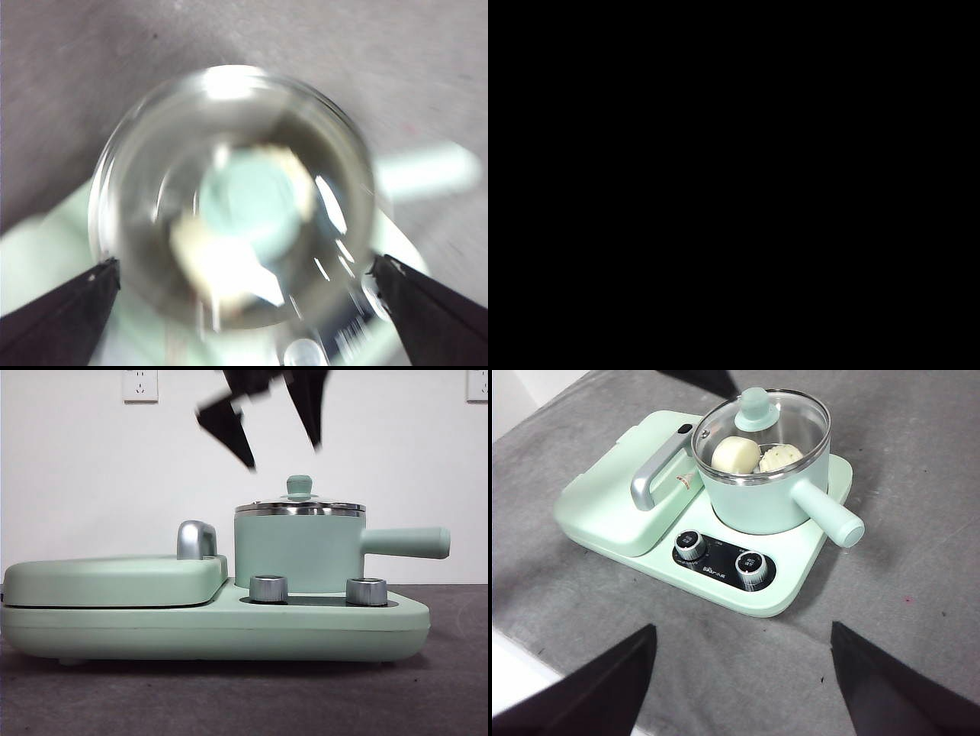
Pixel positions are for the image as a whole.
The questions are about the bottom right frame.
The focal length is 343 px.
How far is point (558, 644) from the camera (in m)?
0.435
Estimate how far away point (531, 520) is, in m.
0.596
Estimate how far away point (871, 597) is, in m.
0.397
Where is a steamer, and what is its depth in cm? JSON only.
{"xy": [759, 503], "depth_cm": 36.9}
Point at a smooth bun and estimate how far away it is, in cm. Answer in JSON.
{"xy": [734, 454], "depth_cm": 40.5}
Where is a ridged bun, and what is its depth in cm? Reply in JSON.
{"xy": [782, 457], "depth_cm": 38.8}
